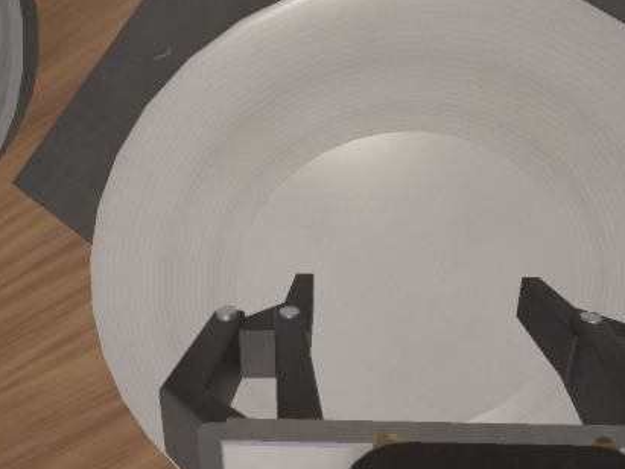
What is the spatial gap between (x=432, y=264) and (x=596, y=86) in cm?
7.5

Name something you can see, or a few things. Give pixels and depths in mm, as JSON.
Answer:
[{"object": "plate", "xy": [408, 195], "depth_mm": 163}]

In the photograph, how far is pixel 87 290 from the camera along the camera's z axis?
0.621ft

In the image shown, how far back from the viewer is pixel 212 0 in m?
0.148

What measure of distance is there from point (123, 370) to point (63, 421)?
6.2 centimetres

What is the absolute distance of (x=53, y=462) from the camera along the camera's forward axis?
0.222 m

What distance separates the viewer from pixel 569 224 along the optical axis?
162 mm

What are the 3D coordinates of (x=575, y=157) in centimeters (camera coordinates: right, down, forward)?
(8.4, -2.5, 15.0)

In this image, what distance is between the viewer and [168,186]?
15.5cm

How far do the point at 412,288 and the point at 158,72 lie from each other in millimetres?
115

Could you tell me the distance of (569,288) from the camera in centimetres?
17.2

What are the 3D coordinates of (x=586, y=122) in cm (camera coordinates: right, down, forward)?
(8.3, -3.4, 14.3)

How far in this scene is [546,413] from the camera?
0.610ft

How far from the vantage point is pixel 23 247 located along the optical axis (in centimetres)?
18.4

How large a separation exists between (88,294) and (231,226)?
68 millimetres
